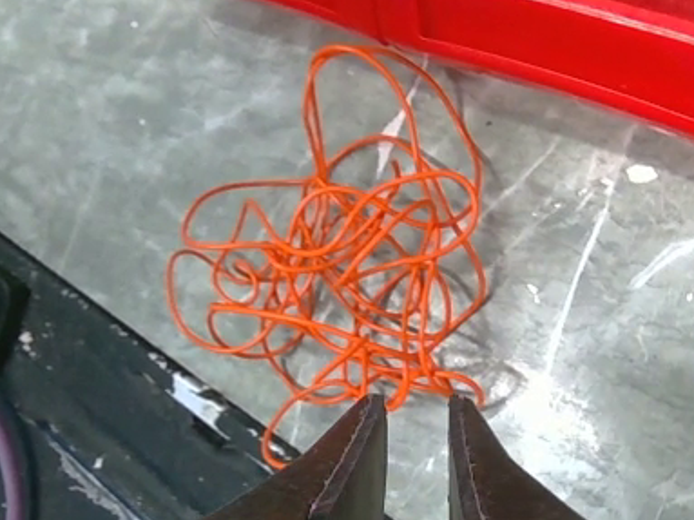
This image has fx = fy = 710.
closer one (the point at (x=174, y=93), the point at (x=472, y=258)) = the point at (x=472, y=258)
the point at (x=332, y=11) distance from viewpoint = 22.5 centimeters
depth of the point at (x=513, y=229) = 21.9 centimeters
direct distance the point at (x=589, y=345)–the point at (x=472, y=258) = 4.6 centimeters
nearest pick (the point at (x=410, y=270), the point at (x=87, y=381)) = the point at (x=410, y=270)
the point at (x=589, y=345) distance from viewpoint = 20.1 centimeters
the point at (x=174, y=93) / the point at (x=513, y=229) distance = 16.5 centimeters
